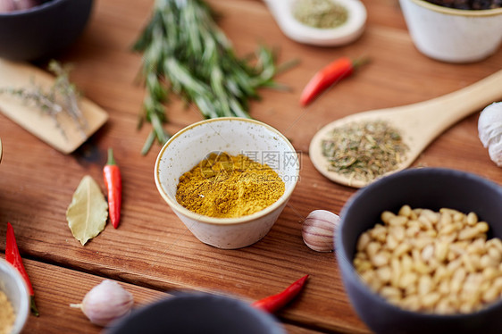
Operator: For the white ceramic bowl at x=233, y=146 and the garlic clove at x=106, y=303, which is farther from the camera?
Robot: white ceramic bowl
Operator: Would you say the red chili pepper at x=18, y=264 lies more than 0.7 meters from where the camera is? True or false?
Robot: false
